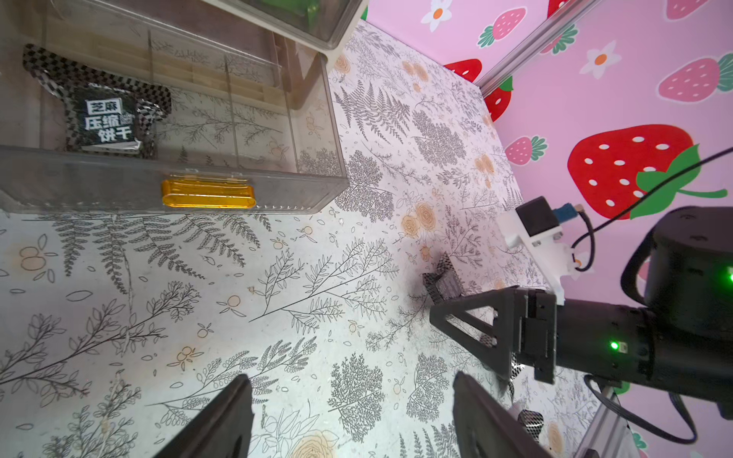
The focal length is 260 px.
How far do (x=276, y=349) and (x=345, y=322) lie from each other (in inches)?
2.53

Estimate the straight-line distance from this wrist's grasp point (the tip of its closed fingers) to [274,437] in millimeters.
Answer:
125

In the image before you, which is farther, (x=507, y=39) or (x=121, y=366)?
(x=507, y=39)

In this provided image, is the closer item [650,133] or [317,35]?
[317,35]

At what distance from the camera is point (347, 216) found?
0.28 meters

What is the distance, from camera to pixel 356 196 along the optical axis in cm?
29.6

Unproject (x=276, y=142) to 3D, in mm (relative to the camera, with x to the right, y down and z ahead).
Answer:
(-77, -85, 245)

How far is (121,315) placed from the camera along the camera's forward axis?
0.15 m

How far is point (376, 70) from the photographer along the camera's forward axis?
41.6 centimetres

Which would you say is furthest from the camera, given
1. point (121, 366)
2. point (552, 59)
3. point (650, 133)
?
point (552, 59)

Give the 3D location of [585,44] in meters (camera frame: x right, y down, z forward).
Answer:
(0.486, -0.386, 0.546)

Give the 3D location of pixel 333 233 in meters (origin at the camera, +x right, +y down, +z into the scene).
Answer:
(-0.024, -0.004, 0.261)

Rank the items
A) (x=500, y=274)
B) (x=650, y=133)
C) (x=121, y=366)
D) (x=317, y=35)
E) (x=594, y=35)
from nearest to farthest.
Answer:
(x=121, y=366)
(x=317, y=35)
(x=500, y=274)
(x=650, y=133)
(x=594, y=35)

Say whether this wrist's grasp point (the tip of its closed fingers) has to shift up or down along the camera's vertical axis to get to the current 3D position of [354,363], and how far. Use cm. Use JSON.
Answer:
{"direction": "down", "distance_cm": 5.2}

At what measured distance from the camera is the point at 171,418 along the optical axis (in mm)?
150

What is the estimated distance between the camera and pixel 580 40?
551 mm

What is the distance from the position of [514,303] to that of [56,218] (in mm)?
319

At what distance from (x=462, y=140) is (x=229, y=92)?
0.43 meters

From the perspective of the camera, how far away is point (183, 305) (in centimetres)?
17.1

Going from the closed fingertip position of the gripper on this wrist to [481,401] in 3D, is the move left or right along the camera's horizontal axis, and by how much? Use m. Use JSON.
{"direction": "right", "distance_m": 0.035}

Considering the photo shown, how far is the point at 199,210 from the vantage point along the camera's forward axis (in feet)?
0.64

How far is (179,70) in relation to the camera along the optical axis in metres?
0.21

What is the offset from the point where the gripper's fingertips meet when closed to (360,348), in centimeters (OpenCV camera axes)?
(0.3, 4.3, 13.6)

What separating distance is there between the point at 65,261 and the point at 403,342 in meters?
0.26

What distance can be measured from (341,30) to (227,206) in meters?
0.15

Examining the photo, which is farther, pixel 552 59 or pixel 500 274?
pixel 552 59

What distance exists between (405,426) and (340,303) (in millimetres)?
119
